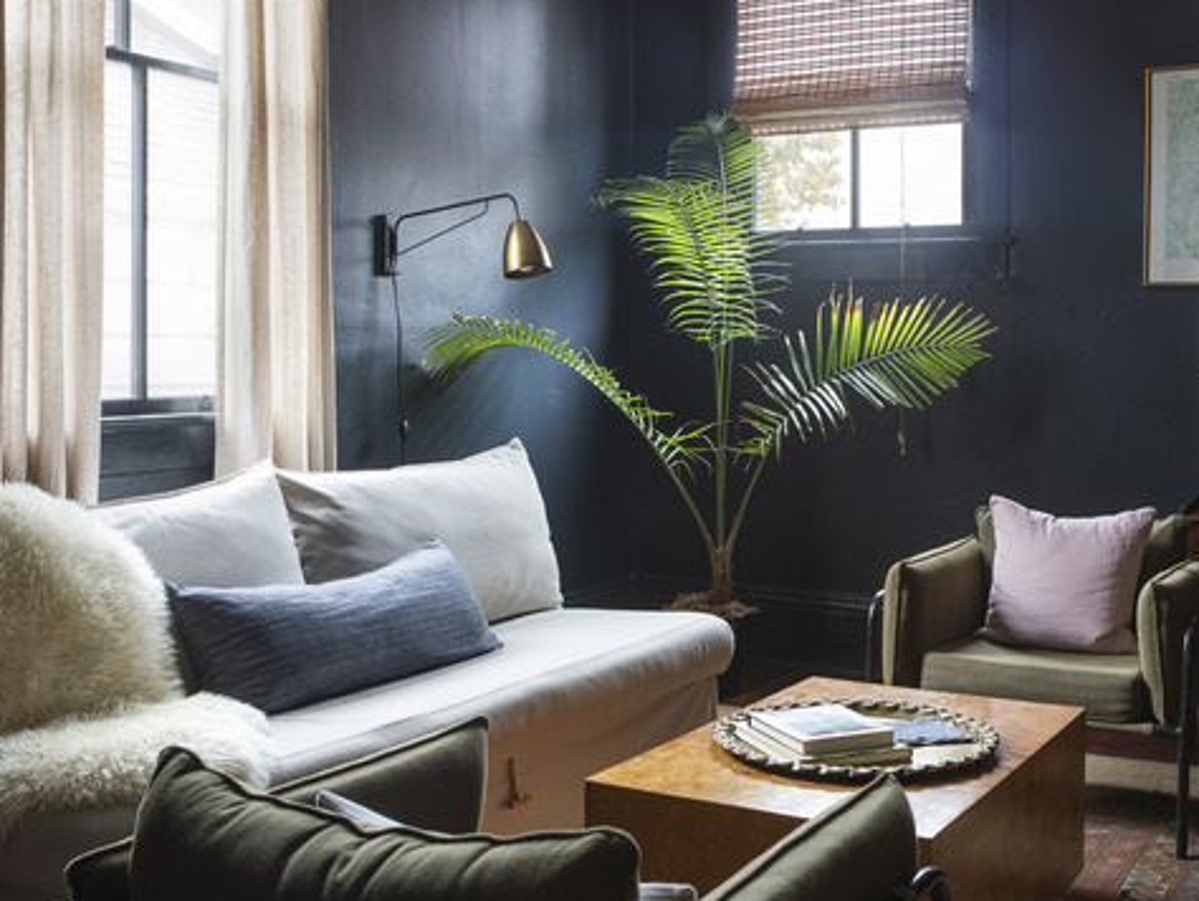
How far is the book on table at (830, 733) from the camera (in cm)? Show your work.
Opposite edges: (748, 729), (886, 719)
Real span ≈ 27.0 cm
Apparent span = √((886 - 748)² + (729 - 719)²) = 138 px
Focal length ≈ 1440 px
Depth = focal length × real span / apparent span = 1440 × 27.0 / 138 = 281.7 cm
